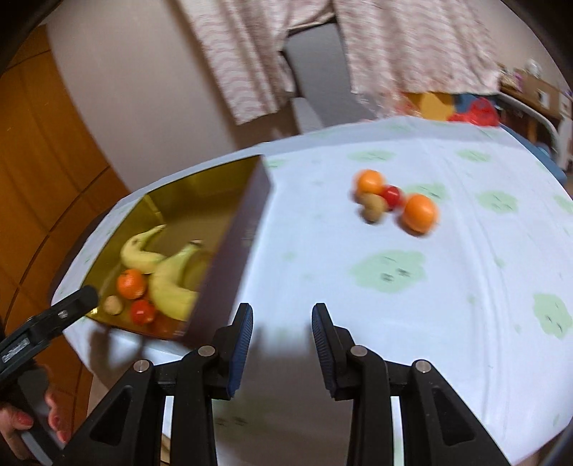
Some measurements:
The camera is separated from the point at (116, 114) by 97.5 centimetres.
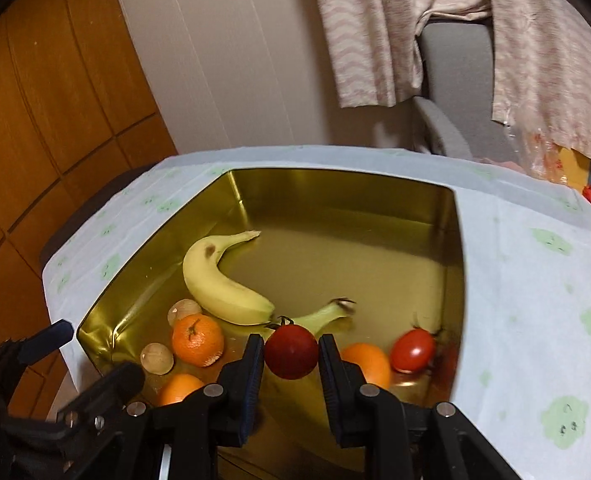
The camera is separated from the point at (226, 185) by 32.9 centimetres.
